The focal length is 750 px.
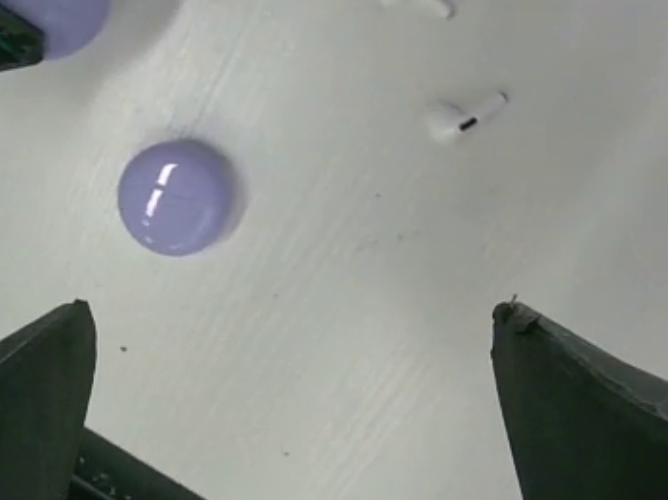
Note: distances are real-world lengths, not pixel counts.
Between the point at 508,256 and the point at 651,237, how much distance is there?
0.190 ft

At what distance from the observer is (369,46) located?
1.006ft

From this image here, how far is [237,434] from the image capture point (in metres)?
0.354

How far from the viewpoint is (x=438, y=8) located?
11.66 inches

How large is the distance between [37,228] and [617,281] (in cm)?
25.9

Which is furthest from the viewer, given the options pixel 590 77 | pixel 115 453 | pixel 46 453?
pixel 115 453

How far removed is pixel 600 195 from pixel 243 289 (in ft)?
0.518

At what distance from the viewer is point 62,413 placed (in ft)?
0.418

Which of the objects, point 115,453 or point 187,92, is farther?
point 115,453

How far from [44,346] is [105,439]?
0.870 ft

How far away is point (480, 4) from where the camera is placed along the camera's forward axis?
29.8 cm

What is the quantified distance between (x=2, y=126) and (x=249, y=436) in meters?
0.183

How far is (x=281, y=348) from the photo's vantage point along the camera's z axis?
1.119 feet

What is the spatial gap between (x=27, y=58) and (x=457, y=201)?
17.8cm

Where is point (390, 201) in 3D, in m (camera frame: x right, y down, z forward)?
(0.024, -0.021, 0.320)

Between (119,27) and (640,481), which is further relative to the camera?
(119,27)

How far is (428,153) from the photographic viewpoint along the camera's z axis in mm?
314

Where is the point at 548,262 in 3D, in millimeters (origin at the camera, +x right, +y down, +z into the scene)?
(90, 5, 319)

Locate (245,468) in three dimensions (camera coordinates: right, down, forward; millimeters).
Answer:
(-43, 104, 357)

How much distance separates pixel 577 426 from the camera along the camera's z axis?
107 mm

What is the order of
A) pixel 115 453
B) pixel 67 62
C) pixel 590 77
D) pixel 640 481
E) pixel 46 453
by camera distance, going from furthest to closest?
pixel 115 453
pixel 67 62
pixel 590 77
pixel 46 453
pixel 640 481

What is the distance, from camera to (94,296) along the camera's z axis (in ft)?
1.135
